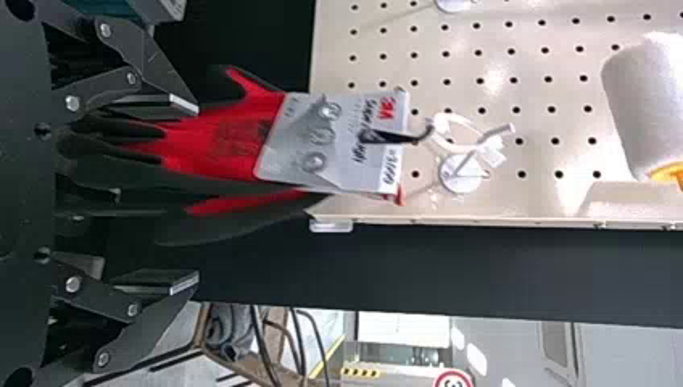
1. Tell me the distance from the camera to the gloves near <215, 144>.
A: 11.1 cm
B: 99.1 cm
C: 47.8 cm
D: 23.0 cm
D
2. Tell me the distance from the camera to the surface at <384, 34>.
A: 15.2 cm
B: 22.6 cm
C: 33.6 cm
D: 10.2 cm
C
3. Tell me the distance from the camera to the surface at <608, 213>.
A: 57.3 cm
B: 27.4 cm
B
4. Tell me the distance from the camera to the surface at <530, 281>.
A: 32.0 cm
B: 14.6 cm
A
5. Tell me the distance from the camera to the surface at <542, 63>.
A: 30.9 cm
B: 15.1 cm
A
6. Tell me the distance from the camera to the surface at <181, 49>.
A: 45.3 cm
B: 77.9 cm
A
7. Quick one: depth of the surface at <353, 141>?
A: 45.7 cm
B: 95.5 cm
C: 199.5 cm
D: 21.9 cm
D
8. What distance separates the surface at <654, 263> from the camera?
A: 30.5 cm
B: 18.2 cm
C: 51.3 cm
A
